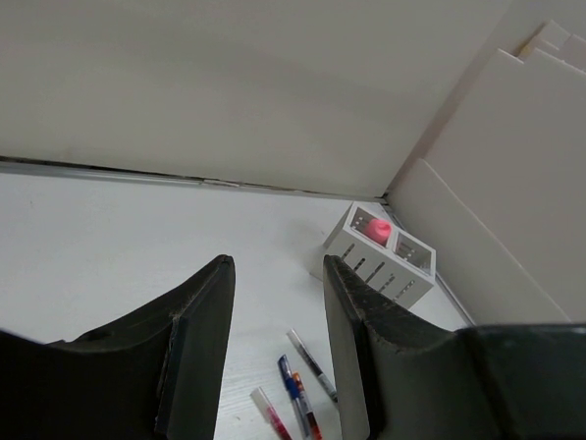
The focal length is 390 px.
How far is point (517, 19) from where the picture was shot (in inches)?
33.66

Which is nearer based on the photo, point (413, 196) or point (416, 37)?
point (416, 37)

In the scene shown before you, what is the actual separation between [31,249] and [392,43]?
727 millimetres

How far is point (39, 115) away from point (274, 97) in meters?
0.399

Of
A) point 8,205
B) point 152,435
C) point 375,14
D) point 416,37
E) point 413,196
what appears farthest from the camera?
point 413,196

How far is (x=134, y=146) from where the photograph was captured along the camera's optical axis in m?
0.701

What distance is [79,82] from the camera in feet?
1.937

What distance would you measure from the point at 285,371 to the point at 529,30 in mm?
935

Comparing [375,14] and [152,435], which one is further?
[375,14]

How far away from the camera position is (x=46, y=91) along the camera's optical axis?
22.81 inches

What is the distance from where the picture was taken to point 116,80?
0.608m

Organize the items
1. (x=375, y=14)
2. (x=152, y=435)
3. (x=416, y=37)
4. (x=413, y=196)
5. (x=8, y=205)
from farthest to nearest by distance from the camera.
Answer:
(x=413, y=196) > (x=416, y=37) > (x=375, y=14) > (x=8, y=205) > (x=152, y=435)

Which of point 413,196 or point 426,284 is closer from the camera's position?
point 426,284

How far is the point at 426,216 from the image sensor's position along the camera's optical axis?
102.5cm

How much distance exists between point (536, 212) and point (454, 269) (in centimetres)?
23.0

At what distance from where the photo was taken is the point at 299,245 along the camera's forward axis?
780mm

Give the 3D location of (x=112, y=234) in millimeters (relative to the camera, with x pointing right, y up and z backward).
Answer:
(-283, -22, -599)

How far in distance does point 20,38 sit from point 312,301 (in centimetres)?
59.0

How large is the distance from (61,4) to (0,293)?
384 millimetres

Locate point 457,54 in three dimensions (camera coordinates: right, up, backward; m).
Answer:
(0.372, 0.373, -0.859)

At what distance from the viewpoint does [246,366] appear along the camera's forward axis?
537 mm

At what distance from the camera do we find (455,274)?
3.100ft

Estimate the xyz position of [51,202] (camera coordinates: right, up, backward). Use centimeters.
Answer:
(-37.4, 2.7, -59.1)
